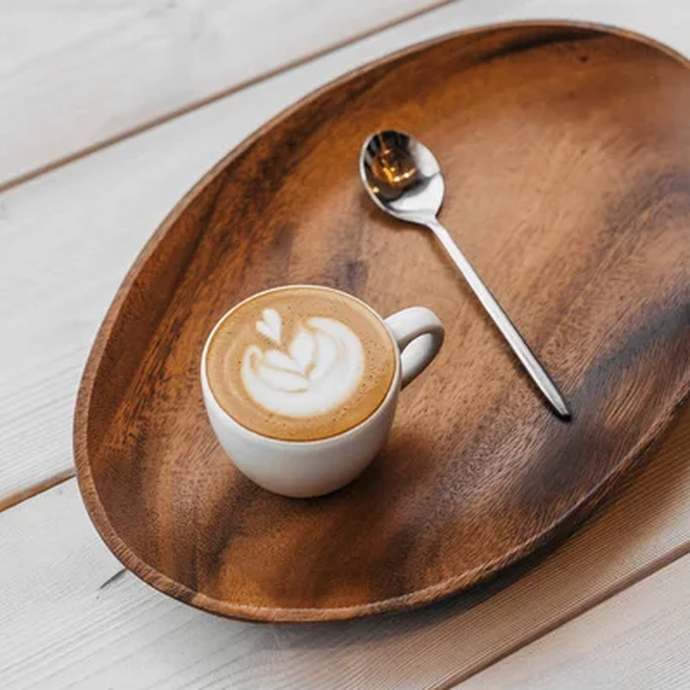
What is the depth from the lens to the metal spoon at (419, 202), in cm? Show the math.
Edges: (359, 163), (570, 412)
Physical size across the line of sight ~ 21.3 cm
Size in the image = sqrt((570 - 359)**2 + (412 - 163)**2) = 326 px
Focal length ~ 1250 px
Depth = focal length * physical size / size in the image = 1250 * 21.3 / 326 = 81.7 cm
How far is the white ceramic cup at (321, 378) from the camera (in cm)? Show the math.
Edges: (200, 355), (438, 354)
Physical size across the line of sight ~ 11.9 cm
Size in the image = sqrt((438 - 200)**2 + (355 - 354)**2) = 238 px
Depth = focal length * physical size / size in the image = 1250 * 11.9 / 238 = 62.5 cm
